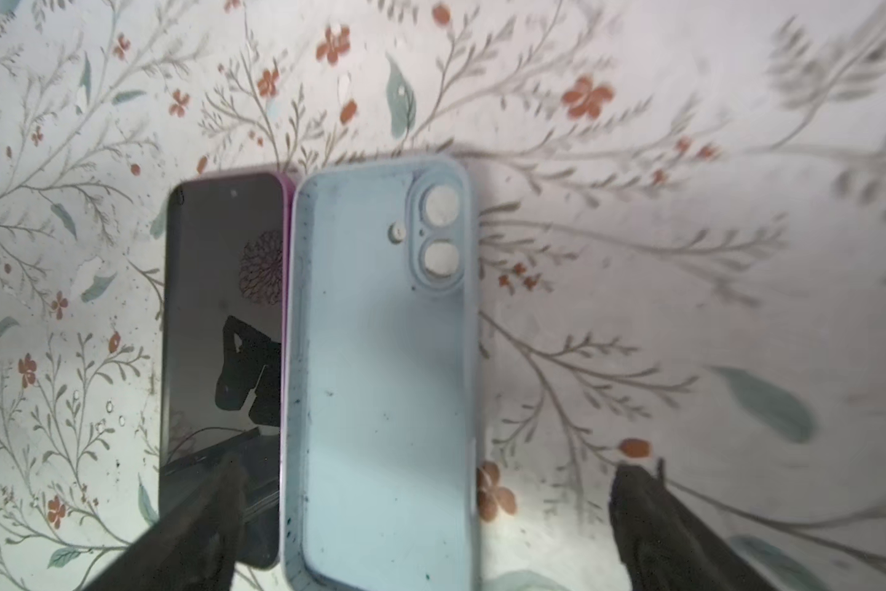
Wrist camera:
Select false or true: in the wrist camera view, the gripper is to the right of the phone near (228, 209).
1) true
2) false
1)

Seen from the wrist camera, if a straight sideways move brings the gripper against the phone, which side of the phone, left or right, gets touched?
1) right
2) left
1)

